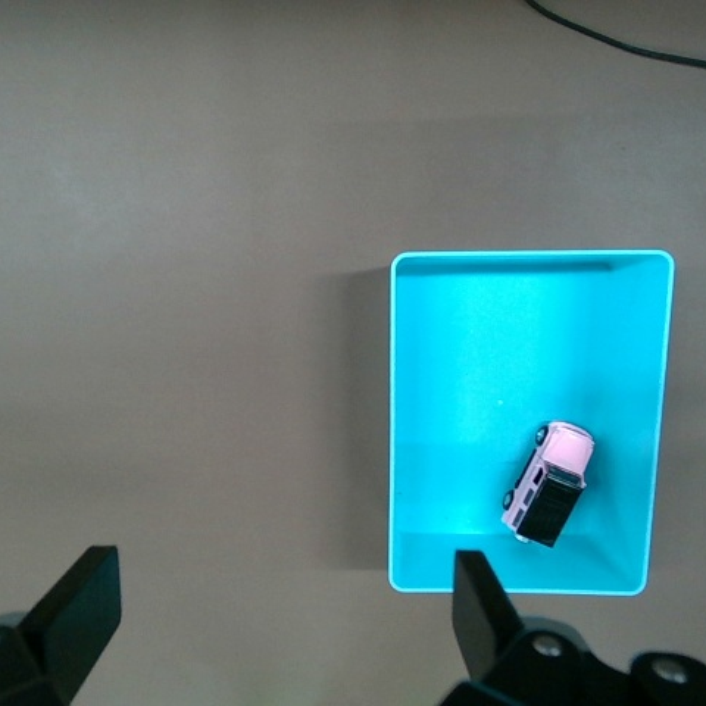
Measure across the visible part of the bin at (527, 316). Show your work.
True span: about 26.2 cm
Opposite edges: (390, 421), (661, 423)
Span in pixels = sqrt((661 - 390)^2 + (423 - 421)^2) = 271 px
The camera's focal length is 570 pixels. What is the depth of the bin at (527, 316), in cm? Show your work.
Distance from the camera = focal length * true span / span in pixels = 570 * 26.2 / 271 = 55.1 cm
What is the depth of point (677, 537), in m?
0.632
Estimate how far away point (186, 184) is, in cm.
60.9
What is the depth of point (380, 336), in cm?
62.0
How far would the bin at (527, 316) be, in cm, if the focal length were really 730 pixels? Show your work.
Distance from the camera = focal length * true span / span in pixels = 730 * 26.2 / 271 = 70.6 cm
